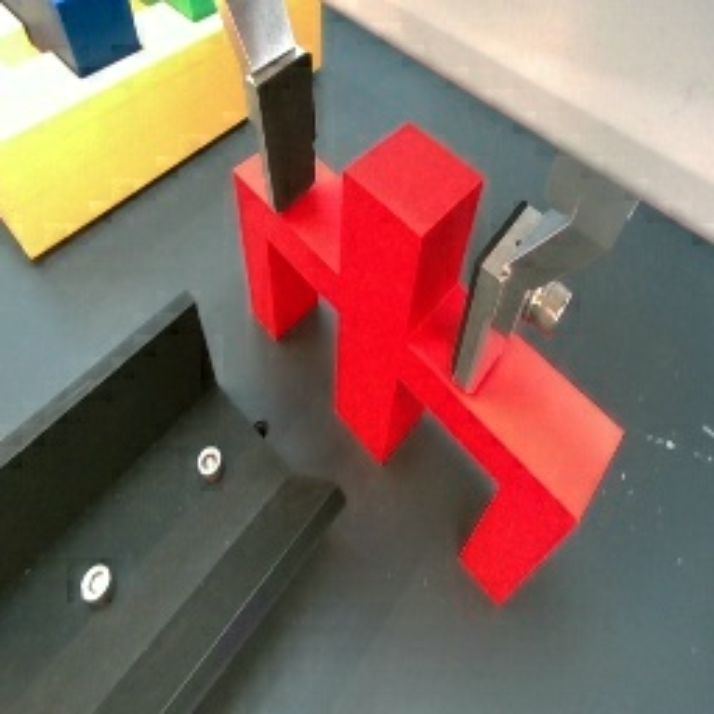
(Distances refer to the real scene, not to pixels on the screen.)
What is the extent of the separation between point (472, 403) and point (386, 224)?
4.8 cm

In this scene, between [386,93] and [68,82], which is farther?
[386,93]

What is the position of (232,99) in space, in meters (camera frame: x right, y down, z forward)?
(-0.078, -0.130, 0.290)

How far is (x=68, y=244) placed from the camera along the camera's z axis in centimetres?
24.6

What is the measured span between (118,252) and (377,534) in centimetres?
18.6

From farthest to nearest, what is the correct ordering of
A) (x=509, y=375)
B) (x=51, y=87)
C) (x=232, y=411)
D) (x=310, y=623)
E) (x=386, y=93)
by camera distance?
(x=386, y=93), (x=51, y=87), (x=232, y=411), (x=310, y=623), (x=509, y=375)

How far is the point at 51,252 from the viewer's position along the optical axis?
0.796ft

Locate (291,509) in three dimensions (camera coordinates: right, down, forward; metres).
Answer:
(-0.021, 0.041, 0.156)

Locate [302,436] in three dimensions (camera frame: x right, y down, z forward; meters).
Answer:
(-0.021, 0.027, 0.198)

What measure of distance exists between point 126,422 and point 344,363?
8.6 centimetres

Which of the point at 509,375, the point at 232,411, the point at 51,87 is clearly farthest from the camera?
the point at 51,87

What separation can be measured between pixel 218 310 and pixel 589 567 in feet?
0.637

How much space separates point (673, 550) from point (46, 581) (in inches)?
9.79

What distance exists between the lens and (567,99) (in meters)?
0.064

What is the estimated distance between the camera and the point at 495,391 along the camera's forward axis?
0.133m

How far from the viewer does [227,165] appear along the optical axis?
0.286 m

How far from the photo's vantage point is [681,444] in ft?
0.676

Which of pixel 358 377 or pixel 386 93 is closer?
pixel 358 377

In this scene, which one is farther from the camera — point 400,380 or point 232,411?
point 232,411

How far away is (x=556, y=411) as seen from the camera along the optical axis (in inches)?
5.16

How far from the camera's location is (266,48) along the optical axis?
13.6cm

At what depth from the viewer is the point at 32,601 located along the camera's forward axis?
15.4 centimetres

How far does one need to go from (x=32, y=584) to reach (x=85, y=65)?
19.6 cm
